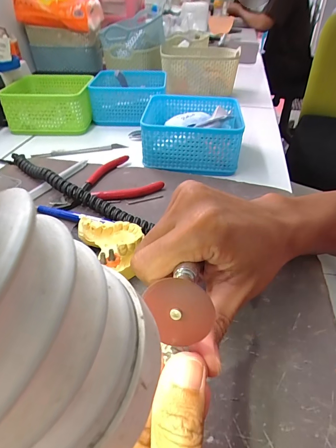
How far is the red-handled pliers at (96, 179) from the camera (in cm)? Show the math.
Edges: (54, 205), (164, 186)
Actual span across the view ≈ 13.4 cm
Span in pixels = √((164 − 54)² + (205 − 186)²) = 112 px
Focal length ≈ 310 px
Depth = focal length × actual span / span in pixels = 310 × 13.4 / 112 = 37.1 cm
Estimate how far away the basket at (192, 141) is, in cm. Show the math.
Edges: (141, 133), (243, 133)
Actual span across the view ≈ 14.7 cm
Span in pixels = 243 − 141 = 102 px
Depth = focal length × actual span / span in pixels = 310 × 14.7 / 102 = 44.7 cm
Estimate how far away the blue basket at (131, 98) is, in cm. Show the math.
Edges: (88, 91), (165, 91)
Actual span across the view ≈ 14.2 cm
Span in pixels = 165 − 88 = 77 px
Depth = focal length × actual span / span in pixels = 310 × 14.2 / 77 = 57.2 cm
